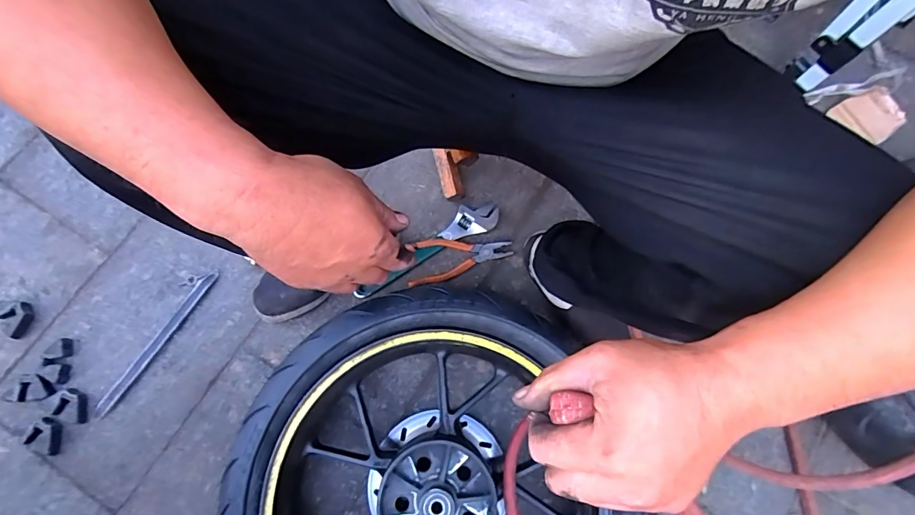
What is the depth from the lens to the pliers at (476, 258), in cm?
75.6
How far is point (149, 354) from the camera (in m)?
0.713
